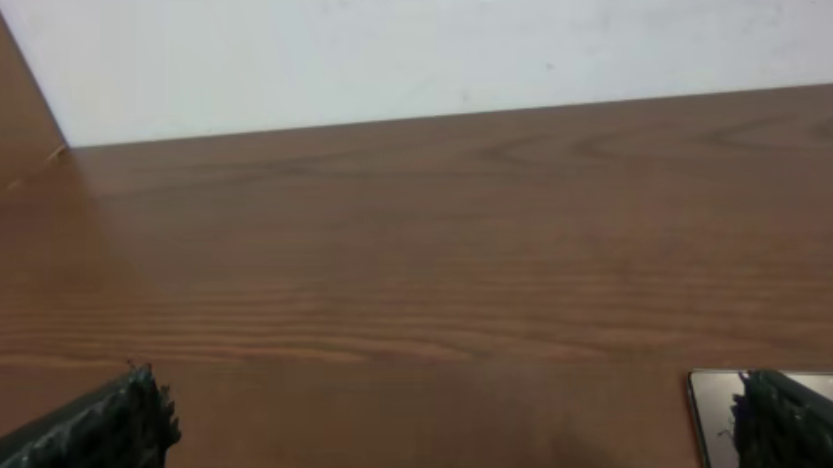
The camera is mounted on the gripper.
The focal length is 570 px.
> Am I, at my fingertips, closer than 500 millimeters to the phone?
Yes
